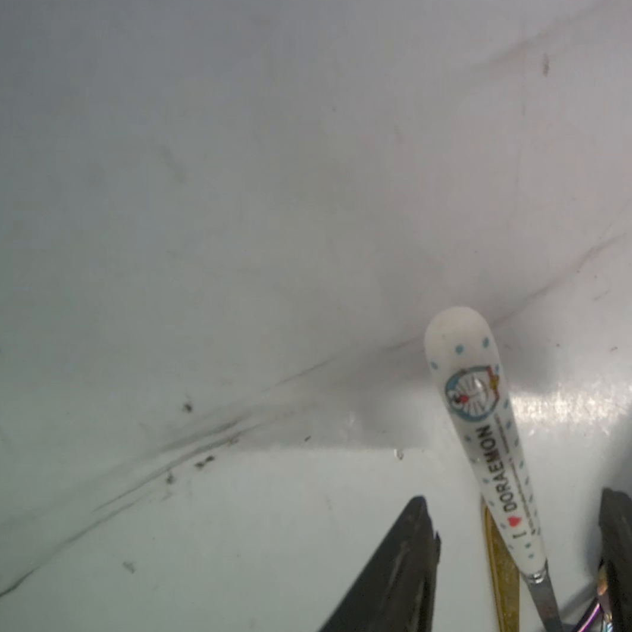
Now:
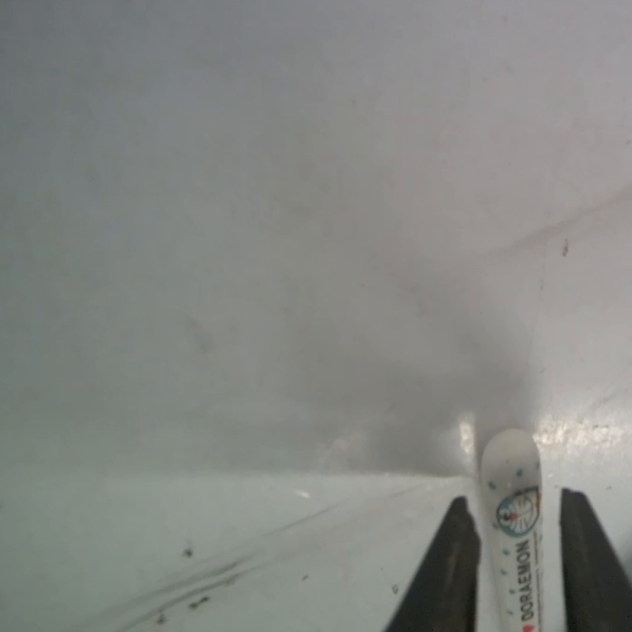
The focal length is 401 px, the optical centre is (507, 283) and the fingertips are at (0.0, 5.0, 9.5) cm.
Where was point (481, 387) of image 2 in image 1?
[469, 228]
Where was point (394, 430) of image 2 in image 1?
[383, 279]
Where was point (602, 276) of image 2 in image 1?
[588, 99]
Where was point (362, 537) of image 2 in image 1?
[361, 395]
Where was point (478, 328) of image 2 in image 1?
[459, 160]
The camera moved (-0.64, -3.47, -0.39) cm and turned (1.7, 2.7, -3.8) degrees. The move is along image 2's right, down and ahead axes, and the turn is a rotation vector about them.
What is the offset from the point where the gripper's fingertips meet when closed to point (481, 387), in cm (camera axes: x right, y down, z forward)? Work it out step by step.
Match in image 1: (469, 228)
Lens distortion: small
Corrected for the turn = (469, 228) rotated by (-1.7, -2.7, 3.8) degrees = (453, 237)
Disparity in y = 237 - 387 = -150 px
Pixels from centre = 237 - 283 = -46 px
Depth = (focal length * move down - pixels from centre * move ahead) / disparity = (401 * (-3.47) - (-46) * (-0.39)) / (-150) = (-1391.47 - 17.94) / (-150) = -1409.41 / (-150) = 9.4 cm
Right of the camera = (x - centre x) * depth / focal length = (481 - 507) * 9.4 / 401 = -0.6 cm
Down from the camera = (y - centre y) * depth / focal length = (387 - 283) * 9.4 / 401 = 2.4 cm
Offset = (right, down, depth) - fingertips = (-0.6, 2.4, 9.4) - (0.0, 5.0, 9.5) = (-0.6, -2.6, -0.1) cm
Would the fingertips close on that exact spot? no
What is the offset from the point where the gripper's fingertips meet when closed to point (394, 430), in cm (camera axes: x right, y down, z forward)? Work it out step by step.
Match in image 1: (383, 279)
Lens distortion: small
Corrected for the turn = (383, 279) rotated by (-1.7, -2.7, 3.8) degrees = (362, 282)
Disparity in y = 282 - 430 = -148 px
Pixels from centre = 282 - 283 = -1 px
Depth = (focal length * move down - pixels from centre * move ahead) / disparity = (401 * (-3.47) - (-1) * (-0.39)) / (-148) = (-1391.47 - 0.39) / (-148) = -1391.86 / (-148) = 9.4 cm
Right of the camera ≈ -2.6 cm
Down from the camera ≈ 3.2 cm
Offset = (right, down, depth) - fingertips = (-2.6, 3.2, 9.4) - (0.0, 5.0, 9.5) = (-2.6, -1.8, -0.1) cm
Would the fingertips close on that exact spot? maybe
